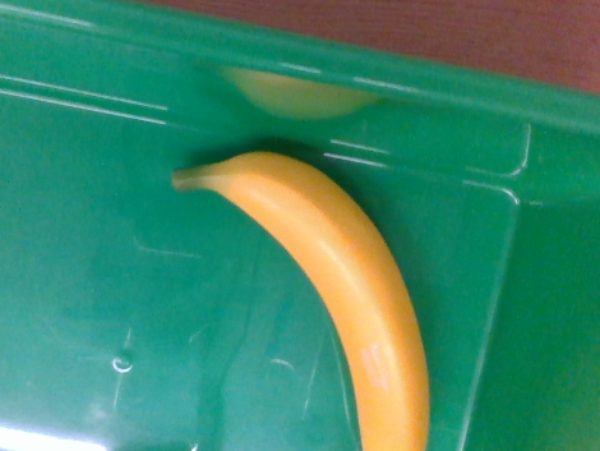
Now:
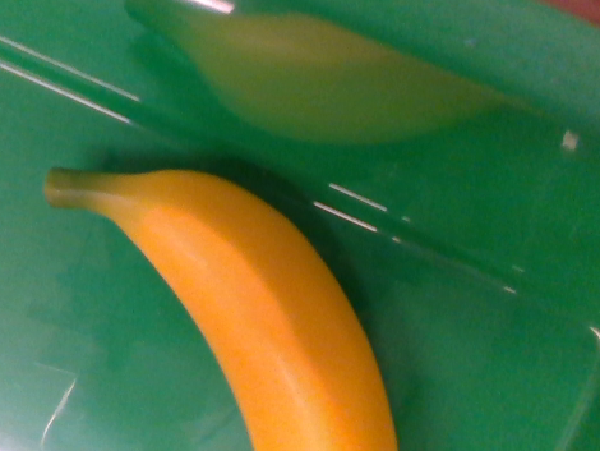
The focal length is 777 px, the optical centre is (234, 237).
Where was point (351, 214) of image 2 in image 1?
[348, 155]
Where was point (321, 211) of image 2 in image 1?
[330, 158]
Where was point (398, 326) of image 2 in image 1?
[390, 214]
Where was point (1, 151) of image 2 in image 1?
[136, 166]
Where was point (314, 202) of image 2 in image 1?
[325, 153]
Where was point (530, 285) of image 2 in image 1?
[462, 172]
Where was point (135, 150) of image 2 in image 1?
[213, 147]
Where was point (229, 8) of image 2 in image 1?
hidden
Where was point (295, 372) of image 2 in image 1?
[338, 249]
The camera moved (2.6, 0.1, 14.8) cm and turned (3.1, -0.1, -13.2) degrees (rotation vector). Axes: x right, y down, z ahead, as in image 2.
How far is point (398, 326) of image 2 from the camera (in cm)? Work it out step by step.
Same point in image 1: (390, 214)
Lens distortion: small
Corrected for the turn = (390, 214) rotated by (-3.1, 0.1, 13.2) degrees = (388, 292)
Shift in y = 292 - 326 = -34 px
Pixels from centre = 292 - 237 = 55 px
Depth = (focal length * move down - pixels from centre * move ahead) / shift = (777 * 0.1 - 55 * 14.8) / (-34) = (77.7 - 814) / (-34) = -736.3 / (-34) = 21.7 cm
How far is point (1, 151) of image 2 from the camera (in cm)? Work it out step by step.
Same point in image 1: (136, 166)
Lens distortion: small
Corrected for the turn = (136, 166) rotated by (-3.1, 0.1, 13.2) degrees = (152, 188)
Shift in x = 152 - 1 = 151 px
Pixels from centre = 152 - 234 = -82 px
Depth = (focal length * move right - pixels from centre * move ahead) / shift = (777 * 2.6 - (-82) * 14.8) / 151 = (2020.2 - (-1213.6)) / 151 = 3233.8 / 151 = 21.4 cm
